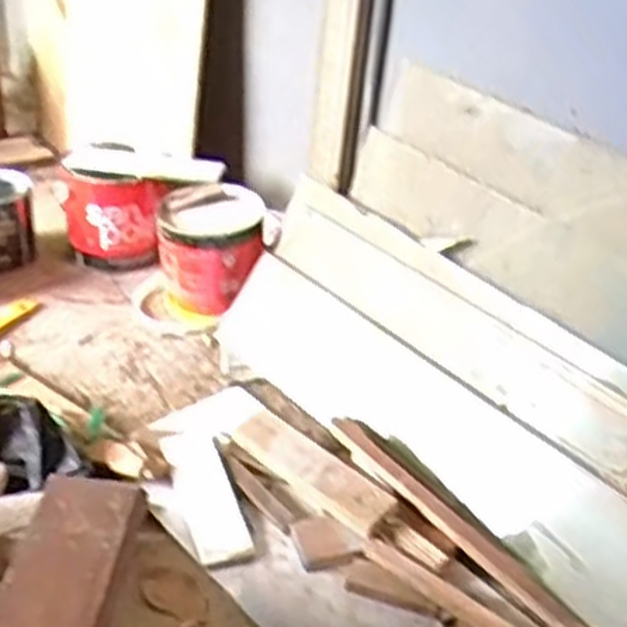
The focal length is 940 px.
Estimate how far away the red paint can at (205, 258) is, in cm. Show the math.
Endpoints: (212, 183), (212, 317)
True span ≈ 19.2 cm
Span in pixels = 317 - 183 = 134 px
Depth = focal length × true span / span in pixels = 940 × 19.2 / 134 = 134.7 cm
